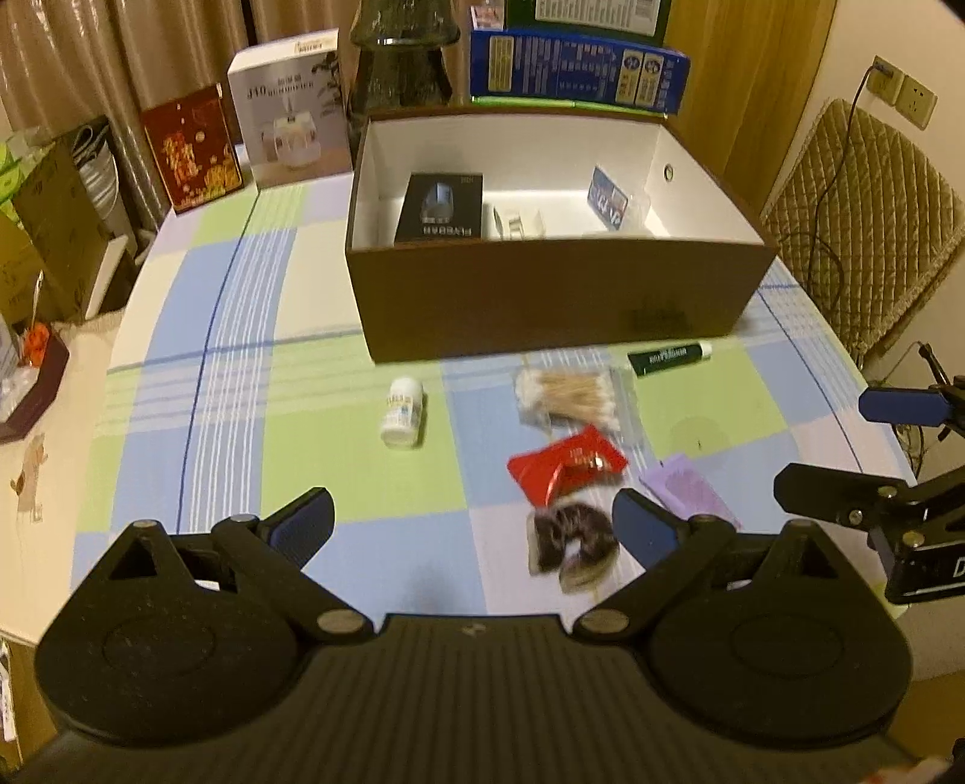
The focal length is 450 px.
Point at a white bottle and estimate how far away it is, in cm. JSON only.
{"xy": [402, 412], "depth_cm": 31.2}
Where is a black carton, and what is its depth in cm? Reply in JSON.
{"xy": [439, 208], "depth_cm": 41.4}
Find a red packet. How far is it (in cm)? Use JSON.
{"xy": [567, 462], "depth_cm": 28.3}
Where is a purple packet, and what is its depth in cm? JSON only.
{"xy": [688, 492], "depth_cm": 29.3}
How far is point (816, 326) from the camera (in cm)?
41.3
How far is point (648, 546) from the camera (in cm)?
10.8
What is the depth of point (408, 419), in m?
0.310
